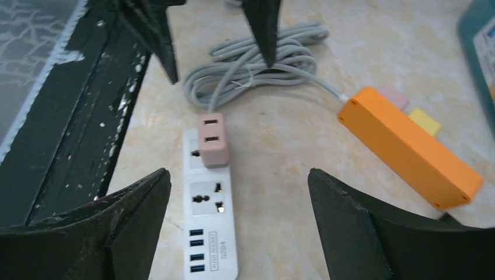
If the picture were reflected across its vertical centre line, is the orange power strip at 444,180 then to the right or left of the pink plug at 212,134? left
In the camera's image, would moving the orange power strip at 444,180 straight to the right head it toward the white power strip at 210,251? no
